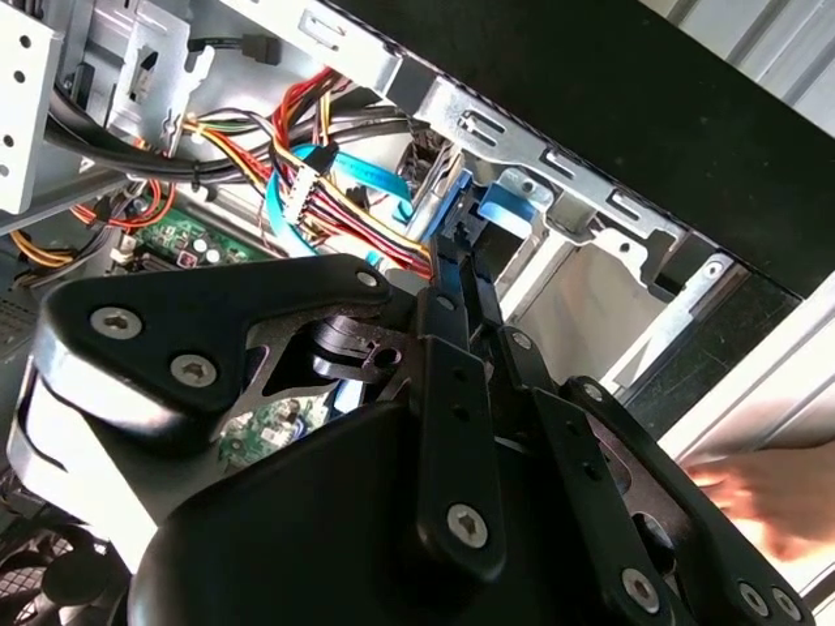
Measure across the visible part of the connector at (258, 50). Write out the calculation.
Physical span ≈ 2.1 cm
Edges: (242, 50), (281, 50)
Span in pixels = 281 − 242 = 39 px
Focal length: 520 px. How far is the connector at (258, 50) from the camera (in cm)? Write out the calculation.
Distance = focal length × physical span / span in pixels = 520 × 2.1 / 39 = 28.0 cm
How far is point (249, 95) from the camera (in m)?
0.293
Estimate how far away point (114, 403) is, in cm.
6.7
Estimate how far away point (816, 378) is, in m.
0.353
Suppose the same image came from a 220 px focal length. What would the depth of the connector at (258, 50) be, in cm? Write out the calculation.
Distance = focal length × physical span / span in pixels = 220 × 2.1 / 39 = 11.8 cm
